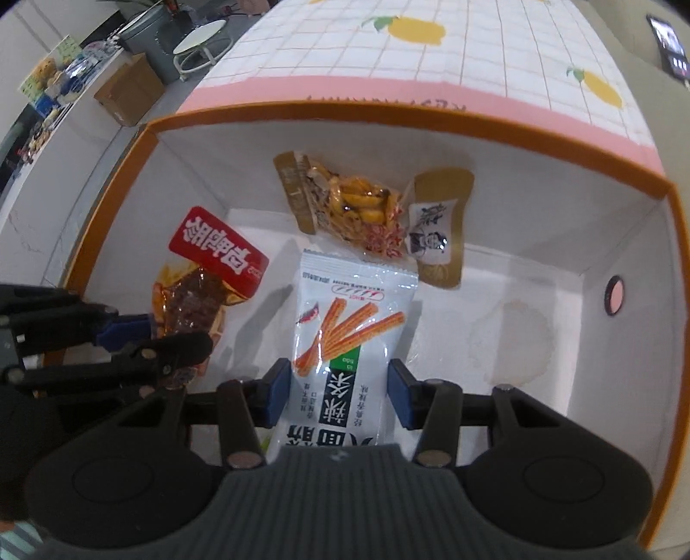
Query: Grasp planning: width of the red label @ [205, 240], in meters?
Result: The red label @ [205, 240]: about 0.025 m.
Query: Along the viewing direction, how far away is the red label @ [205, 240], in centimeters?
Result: The red label @ [205, 240] sits about 15.6 cm away.
